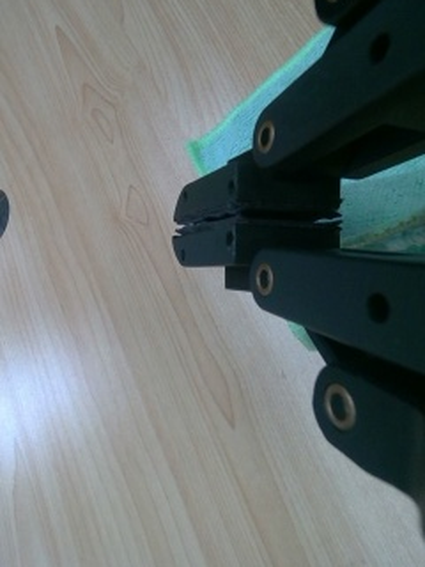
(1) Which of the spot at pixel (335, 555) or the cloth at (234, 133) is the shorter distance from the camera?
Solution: Weighing the spot at pixel (335, 555) against the cloth at (234, 133) for camera distance, the nearer is the spot at pixel (335, 555).
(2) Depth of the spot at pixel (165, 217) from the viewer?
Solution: From where the picture was taken, the spot at pixel (165, 217) is about 9.1 inches away.
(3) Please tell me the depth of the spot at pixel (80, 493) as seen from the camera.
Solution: The spot at pixel (80, 493) appears at a camera distance of 9.7 inches.
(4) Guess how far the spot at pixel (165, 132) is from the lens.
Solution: The distance from the camera to the spot at pixel (165, 132) is 9.2 inches.
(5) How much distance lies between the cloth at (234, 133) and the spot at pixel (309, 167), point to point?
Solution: The cloth at (234, 133) and the spot at pixel (309, 167) are 5.6 inches apart.
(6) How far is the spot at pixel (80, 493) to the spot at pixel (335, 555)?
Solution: The spot at pixel (80, 493) and the spot at pixel (335, 555) are 6.0 inches apart.
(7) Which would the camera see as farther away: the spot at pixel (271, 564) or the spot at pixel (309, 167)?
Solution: Between the spot at pixel (271, 564) and the spot at pixel (309, 167), the greater distance from the camera belongs to the spot at pixel (271, 564).
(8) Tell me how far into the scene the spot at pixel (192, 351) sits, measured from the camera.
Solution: The image puts the spot at pixel (192, 351) at a depth of 8.5 inches.
